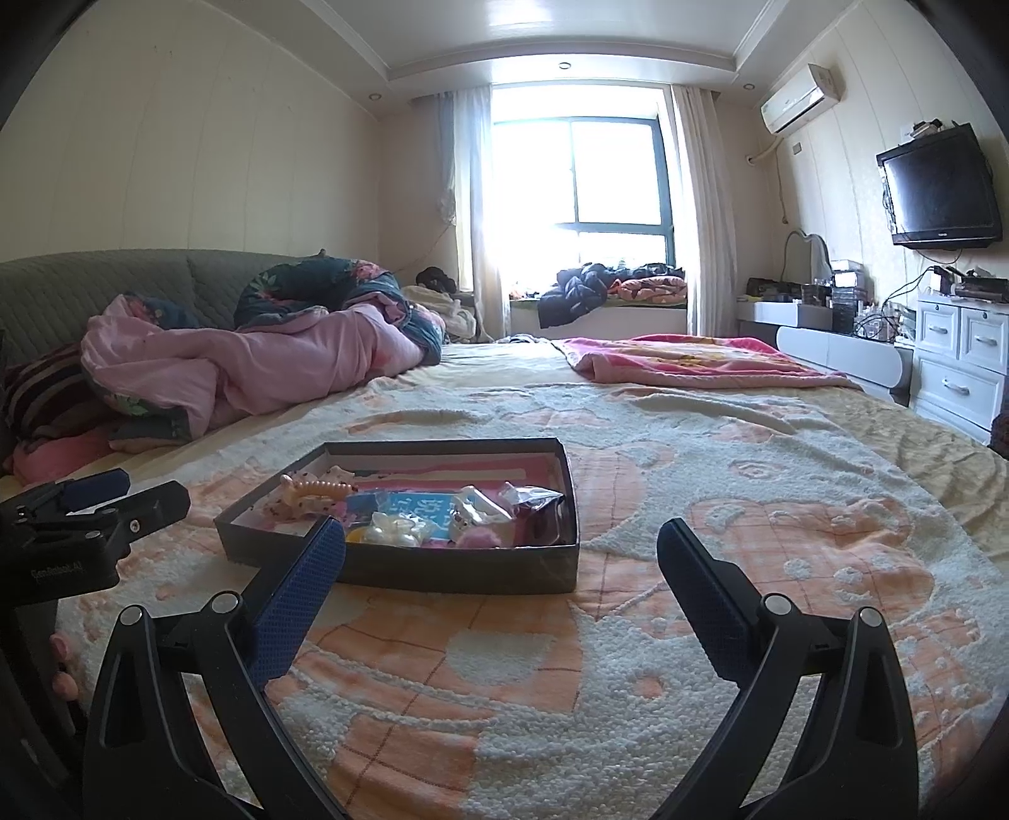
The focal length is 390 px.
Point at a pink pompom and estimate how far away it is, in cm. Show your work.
Location: (478, 536)
Edge pixels: (460, 538), (499, 538)
Apparent size = 499 - 460 = 39 px
Physical size ≈ 2.7 cm
Distance = focal length × physical size / apparent size = 390 × 2.7 / 39 = 27.0 cm
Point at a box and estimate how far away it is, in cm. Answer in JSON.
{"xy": [379, 465], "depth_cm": 46.7}
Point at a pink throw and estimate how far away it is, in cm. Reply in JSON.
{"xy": [751, 371], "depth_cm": 79.7}
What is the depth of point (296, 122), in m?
1.703
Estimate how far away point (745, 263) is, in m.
2.461
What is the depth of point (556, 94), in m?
2.449
